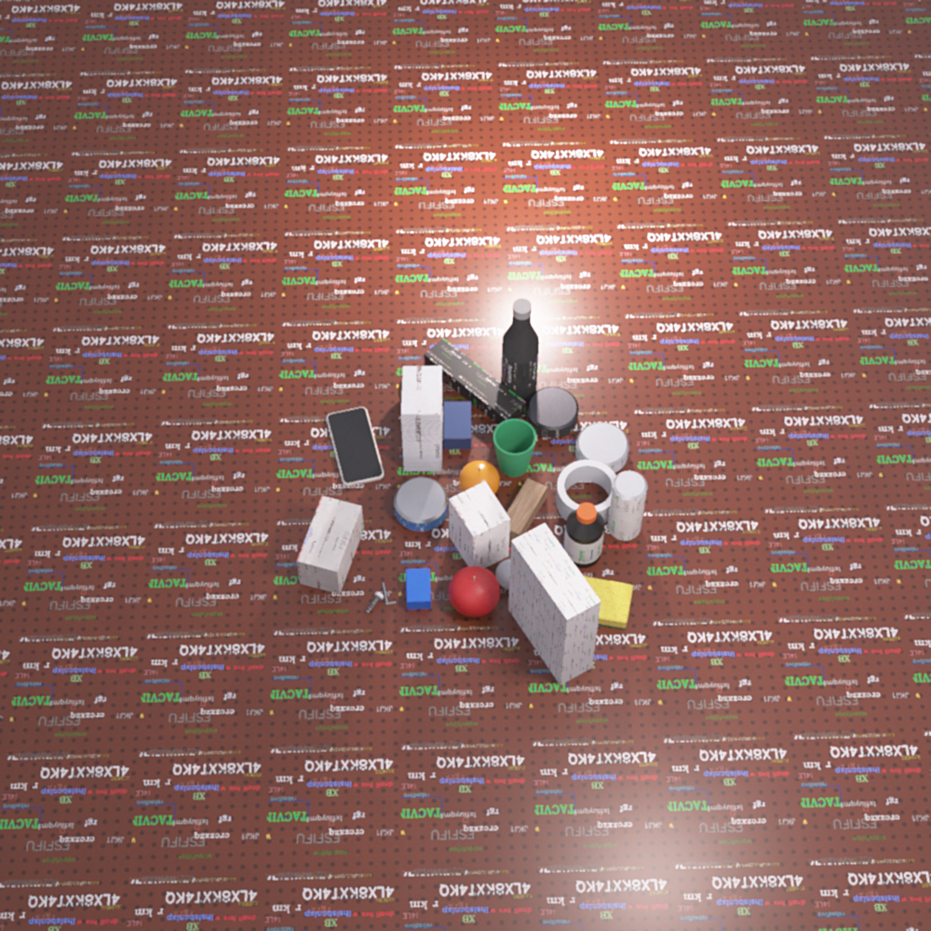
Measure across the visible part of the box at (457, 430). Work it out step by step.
True span ≈ 8.0 cm
Opposite edges: (457, 401), (457, 449)
Span in pixels = 449 − 401 = 48 px
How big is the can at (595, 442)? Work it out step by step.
True span ≈ 8.6 cm
Opposite edges: (577, 436), (628, 453)
Span in pixels = √((628 − 577)² + (453 − 436)²) = 54 px
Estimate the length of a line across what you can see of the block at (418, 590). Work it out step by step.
True span ≈ 6.2 cm
Opposite edges: (417, 569), (419, 608)
Span in pixels = √((419 − 417)² + (608 − 569)²) = 39 px
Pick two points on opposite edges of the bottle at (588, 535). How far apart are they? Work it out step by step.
True span ≈ 5.7 cm
Opposite edges: (565, 533), (602, 537)
Span in pixels = √((602 − 565)² + (537 − 533)²) = 37 px
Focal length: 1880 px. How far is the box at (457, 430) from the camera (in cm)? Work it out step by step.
Distance = focal length × true span / span in pixels = 1880 × 8.0 / 48 = 313.3 cm
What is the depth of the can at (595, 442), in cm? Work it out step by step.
Distance = focal length × true span / span in pixels = 1880 × 8.6 / 54 = 299.4 cm
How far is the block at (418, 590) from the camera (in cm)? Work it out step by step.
Distance = focal length × true span / span in pixels = 1880 × 6.2 / 39 = 298.9 cm
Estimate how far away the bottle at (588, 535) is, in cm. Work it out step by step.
Distance = focal length × true span / span in pixels = 1880 × 5.7 / 37 = 289.6 cm
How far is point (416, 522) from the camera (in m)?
2.961
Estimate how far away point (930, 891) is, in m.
2.680
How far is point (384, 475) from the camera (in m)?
3.043
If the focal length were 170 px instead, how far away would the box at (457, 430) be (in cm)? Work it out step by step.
Distance = focal length × true span / span in pixels = 170 × 8.0 / 48 = 28.3 cm
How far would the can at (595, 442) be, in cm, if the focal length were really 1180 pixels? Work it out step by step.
Distance = focal length × true span / span in pixels = 1180 × 8.6 / 54 = 187.9 cm
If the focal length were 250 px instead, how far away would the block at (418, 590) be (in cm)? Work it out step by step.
Distance = focal length × true span / span in pixels = 250 × 6.2 / 39 = 39.7 cm
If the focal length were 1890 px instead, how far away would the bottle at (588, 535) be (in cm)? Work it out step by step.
Distance = focal length × true span / span in pixels = 1890 × 5.7 / 37 = 291.2 cm
